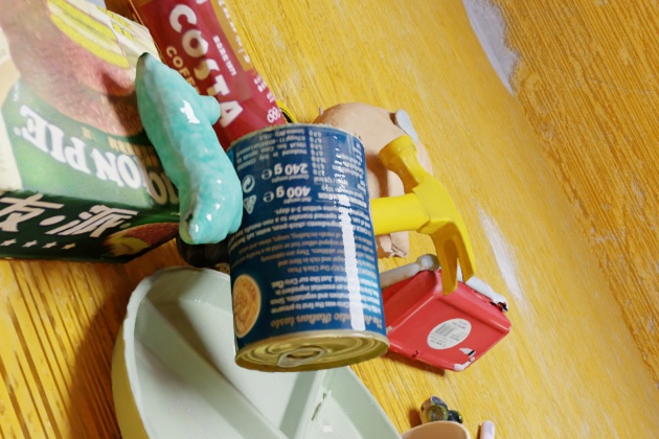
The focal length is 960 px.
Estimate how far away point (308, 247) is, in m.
0.445
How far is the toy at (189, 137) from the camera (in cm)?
44.7
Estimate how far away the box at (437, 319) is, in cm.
82.0
